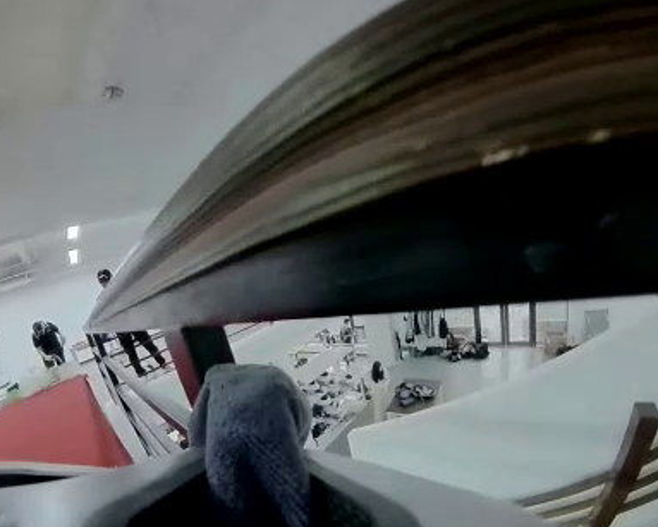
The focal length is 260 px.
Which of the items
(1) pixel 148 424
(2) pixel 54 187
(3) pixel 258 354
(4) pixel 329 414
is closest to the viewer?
(1) pixel 148 424

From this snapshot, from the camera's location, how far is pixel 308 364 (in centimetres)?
477.3

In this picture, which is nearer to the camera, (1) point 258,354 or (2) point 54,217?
(2) point 54,217

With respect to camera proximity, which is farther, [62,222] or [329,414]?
[329,414]

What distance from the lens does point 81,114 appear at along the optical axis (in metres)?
1.674

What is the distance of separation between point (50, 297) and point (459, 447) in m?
8.230

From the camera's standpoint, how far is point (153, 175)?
8.826ft

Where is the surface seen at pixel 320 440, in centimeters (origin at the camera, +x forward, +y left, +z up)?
(426.3, 1.8, -332.1)

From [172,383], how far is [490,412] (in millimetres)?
2918

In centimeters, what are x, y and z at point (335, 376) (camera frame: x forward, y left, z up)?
(496.0, -20.7, -224.7)

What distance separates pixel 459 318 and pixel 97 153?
851.4 centimetres

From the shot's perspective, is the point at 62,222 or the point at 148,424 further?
the point at 62,222

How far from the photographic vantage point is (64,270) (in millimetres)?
4573

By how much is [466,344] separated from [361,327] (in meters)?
3.209

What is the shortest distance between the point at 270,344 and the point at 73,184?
10.319ft

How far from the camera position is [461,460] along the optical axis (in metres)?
1.481

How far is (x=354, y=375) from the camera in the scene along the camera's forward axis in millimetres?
5506

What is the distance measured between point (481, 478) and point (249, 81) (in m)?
4.501

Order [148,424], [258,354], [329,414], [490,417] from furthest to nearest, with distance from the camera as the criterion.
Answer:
1. [329,414]
2. [258,354]
3. [490,417]
4. [148,424]

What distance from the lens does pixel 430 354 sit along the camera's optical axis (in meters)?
7.397

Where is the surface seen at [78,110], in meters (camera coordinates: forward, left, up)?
(1.625, 2.147, 1.600)

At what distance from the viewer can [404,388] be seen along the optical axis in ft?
15.729

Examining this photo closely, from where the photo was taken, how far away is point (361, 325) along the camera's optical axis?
27.926 ft
